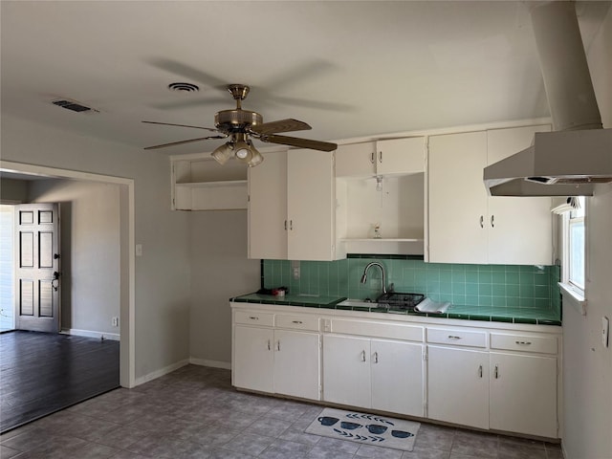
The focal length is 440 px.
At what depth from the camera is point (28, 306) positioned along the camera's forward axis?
6.79m

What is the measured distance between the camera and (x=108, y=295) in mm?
6285

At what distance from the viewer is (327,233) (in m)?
3.99

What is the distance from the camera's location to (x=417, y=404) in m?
3.44

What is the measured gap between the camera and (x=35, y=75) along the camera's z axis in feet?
7.78

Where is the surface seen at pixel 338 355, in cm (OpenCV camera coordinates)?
(27, 107, 373)

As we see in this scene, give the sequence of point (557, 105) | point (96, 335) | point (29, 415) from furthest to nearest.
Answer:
point (96, 335) > point (29, 415) > point (557, 105)

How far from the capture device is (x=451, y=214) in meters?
3.55

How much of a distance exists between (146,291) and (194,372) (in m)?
1.04

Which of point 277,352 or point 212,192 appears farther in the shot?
point 212,192

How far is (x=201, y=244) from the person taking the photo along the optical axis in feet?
16.4

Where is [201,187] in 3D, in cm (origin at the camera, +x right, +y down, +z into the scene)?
(-118, -47, 492)

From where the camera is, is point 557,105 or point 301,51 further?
point 301,51

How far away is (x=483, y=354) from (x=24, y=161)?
12.3 ft

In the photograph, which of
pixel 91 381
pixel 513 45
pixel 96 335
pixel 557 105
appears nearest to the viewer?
pixel 557 105

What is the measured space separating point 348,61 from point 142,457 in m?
2.83

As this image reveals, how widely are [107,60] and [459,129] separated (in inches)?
102

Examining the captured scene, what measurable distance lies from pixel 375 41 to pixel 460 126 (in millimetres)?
1791

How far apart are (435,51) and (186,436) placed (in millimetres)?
3056

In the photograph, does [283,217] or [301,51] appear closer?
[301,51]

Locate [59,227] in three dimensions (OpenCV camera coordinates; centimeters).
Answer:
(-370, -4, 657)

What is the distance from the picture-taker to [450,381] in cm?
334

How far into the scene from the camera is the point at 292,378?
3900 mm
